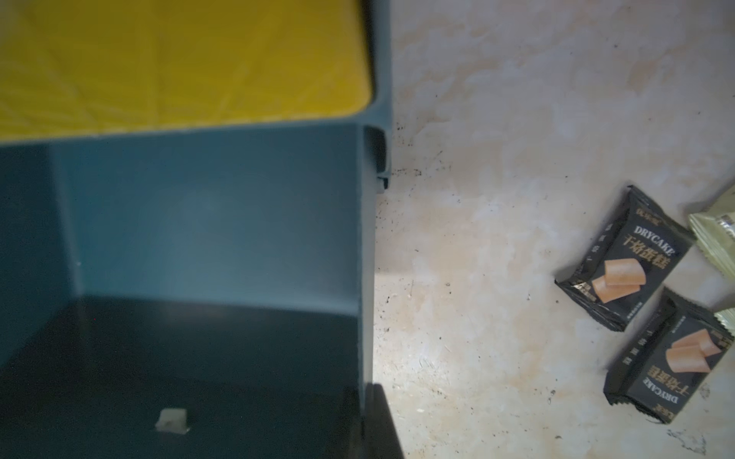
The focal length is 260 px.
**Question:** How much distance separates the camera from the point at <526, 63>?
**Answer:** Approximately 18 centimeters.

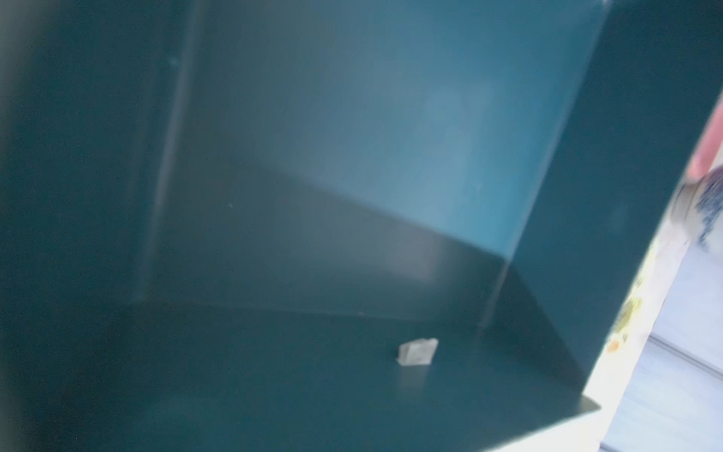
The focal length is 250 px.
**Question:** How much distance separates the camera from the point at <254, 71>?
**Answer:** Approximately 7 centimeters.

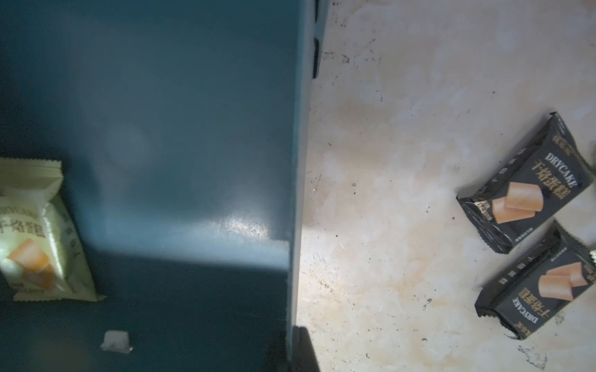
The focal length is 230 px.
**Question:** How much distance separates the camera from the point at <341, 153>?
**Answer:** Approximately 18 centimeters.

